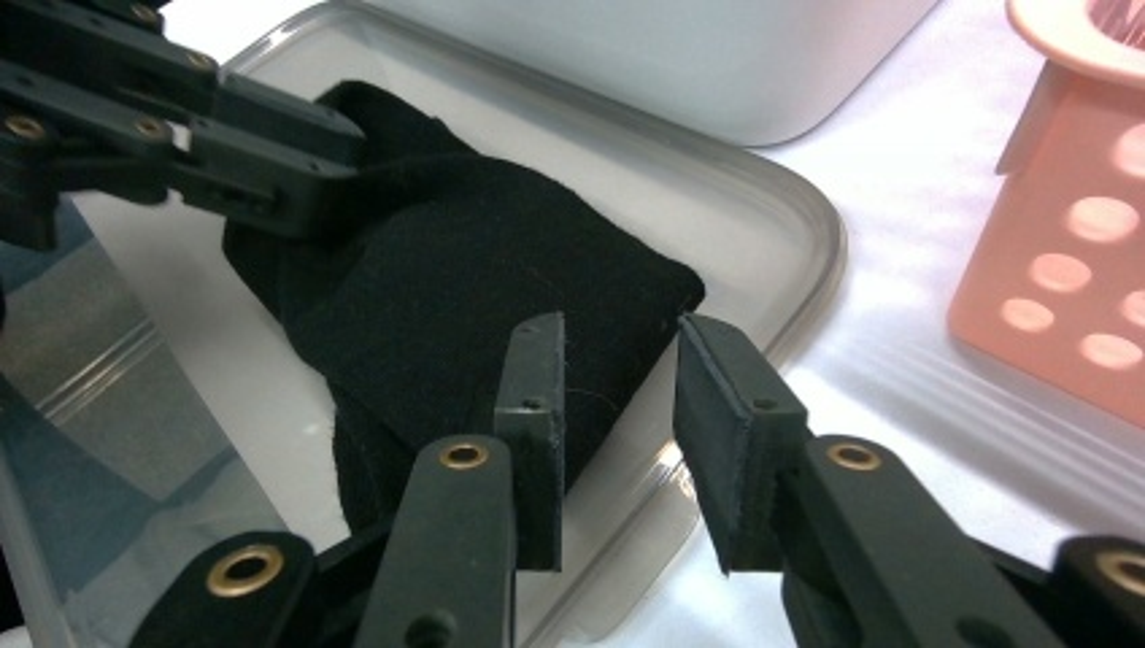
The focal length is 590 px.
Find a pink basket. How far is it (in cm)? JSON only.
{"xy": [1046, 309], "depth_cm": 11.8}
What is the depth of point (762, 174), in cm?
18.3
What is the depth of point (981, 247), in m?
0.120
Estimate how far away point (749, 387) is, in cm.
7.4
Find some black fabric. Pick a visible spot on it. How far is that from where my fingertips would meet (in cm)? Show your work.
Where the fingertips would meet: at (617, 369), depth: about 11.2 cm
Black fabric: at (471, 249), depth: about 16.9 cm
Ahead = object depth - fingertip depth = 16.9 - 11.2 = 5.7 cm
Right of the fingertips: about -3.7 cm
Down from the fingertips: about -3.0 cm
Total distance = sqrt(ahead^2 + right^2 + down^2) = sqrt(5.7^2 + (-3.7)^2 + (-3.0)^2) = 7.4 cm
